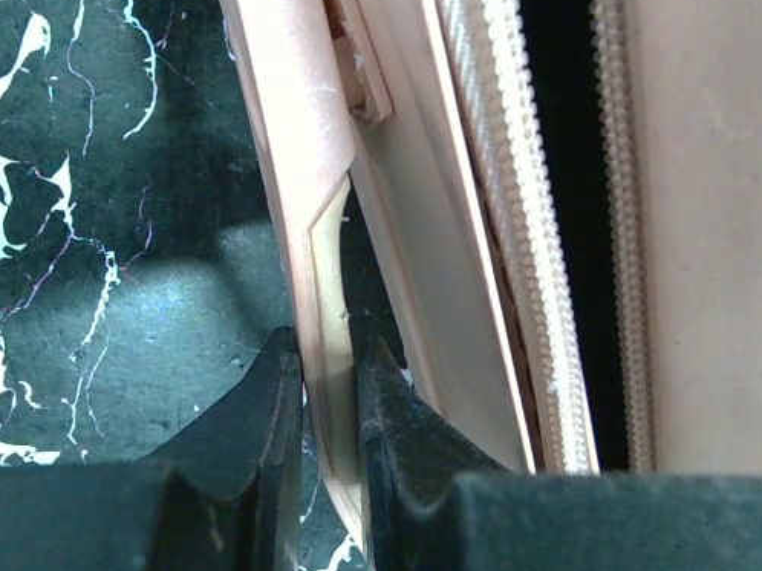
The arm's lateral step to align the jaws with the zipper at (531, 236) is 3.5 centimetres right.
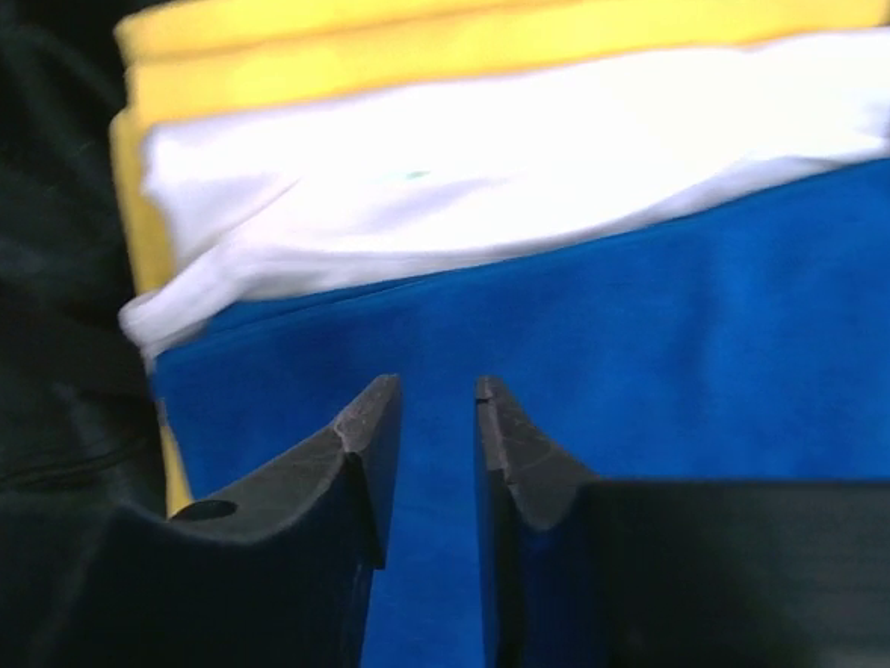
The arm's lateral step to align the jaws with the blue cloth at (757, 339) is 10.9 centimetres right.
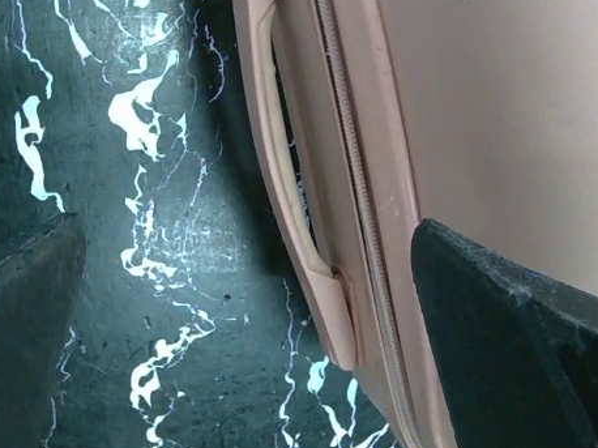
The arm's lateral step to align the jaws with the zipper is 4.6 centimetres right.
